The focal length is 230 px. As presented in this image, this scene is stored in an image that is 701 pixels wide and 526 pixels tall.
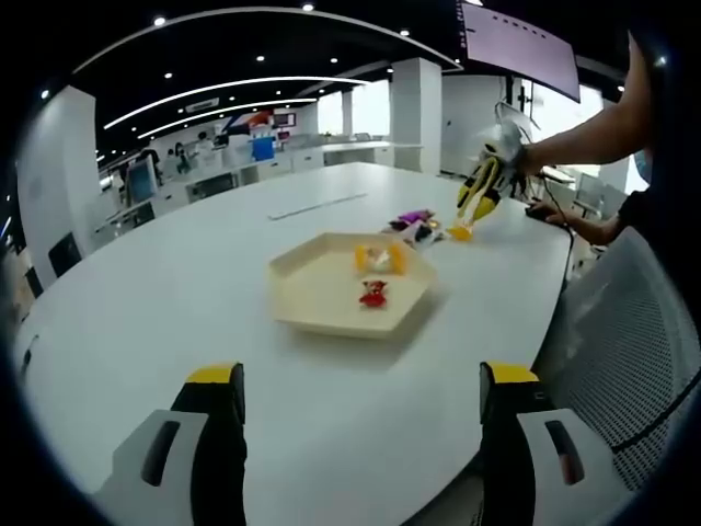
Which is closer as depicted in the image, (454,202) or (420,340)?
(420,340)

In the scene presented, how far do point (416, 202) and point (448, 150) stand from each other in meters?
4.754

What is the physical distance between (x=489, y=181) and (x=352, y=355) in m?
0.381

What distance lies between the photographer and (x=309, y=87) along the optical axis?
494.2 centimetres

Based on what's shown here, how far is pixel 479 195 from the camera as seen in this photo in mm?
382

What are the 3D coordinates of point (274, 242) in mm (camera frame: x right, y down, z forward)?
(-170, -49, 435)

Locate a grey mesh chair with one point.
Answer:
[624, 362]

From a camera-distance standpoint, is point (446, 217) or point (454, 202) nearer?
point (446, 217)

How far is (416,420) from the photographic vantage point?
157mm

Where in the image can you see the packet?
(460, 230)

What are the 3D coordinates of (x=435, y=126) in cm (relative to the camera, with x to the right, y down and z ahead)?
(146.0, -273.9, 375.0)

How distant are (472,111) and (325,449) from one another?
17.368ft

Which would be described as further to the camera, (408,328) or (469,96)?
(469,96)

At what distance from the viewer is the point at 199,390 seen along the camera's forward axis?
7.0 centimetres

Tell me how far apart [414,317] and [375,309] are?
47 mm

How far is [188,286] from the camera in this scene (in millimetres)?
314

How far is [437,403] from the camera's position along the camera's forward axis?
0.167 meters

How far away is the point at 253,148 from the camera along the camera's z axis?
6.903ft

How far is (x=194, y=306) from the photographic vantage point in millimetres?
275
